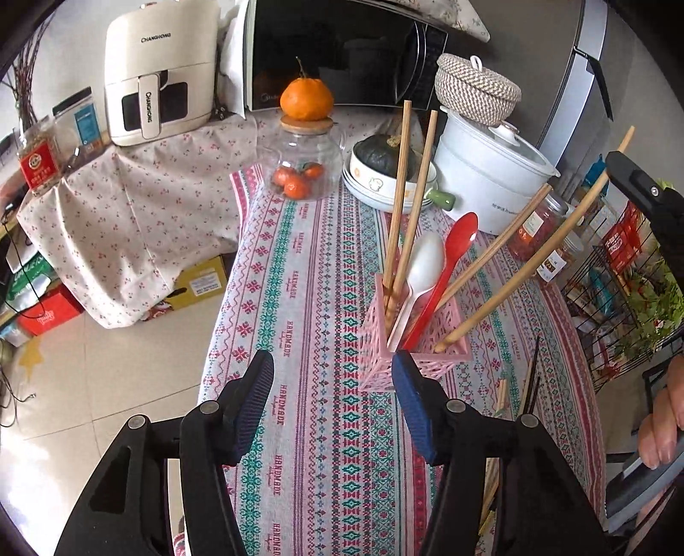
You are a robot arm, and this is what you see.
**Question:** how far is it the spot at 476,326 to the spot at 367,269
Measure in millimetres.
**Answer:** About 173 millimetres

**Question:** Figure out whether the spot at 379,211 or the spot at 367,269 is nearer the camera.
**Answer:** The spot at 367,269

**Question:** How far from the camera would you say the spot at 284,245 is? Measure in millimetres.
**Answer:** About 356 millimetres

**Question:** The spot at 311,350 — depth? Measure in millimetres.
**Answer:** About 273 millimetres

